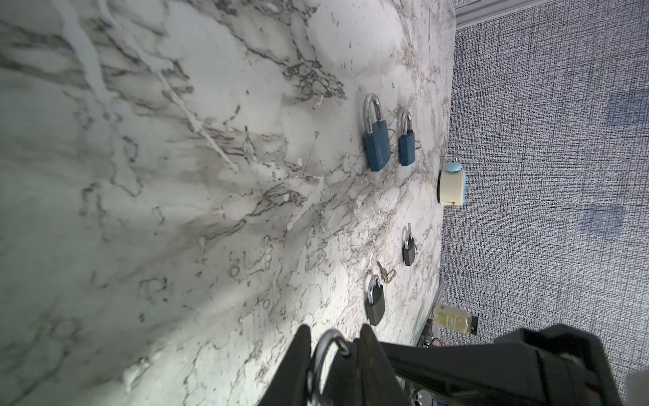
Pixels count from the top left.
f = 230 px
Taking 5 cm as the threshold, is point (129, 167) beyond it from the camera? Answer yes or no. yes
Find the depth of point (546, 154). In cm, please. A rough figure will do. 58 cm
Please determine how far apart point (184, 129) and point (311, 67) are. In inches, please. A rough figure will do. 4 in
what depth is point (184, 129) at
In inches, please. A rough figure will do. 3 in
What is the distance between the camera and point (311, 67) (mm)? 147 mm
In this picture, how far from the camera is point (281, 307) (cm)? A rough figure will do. 14 cm
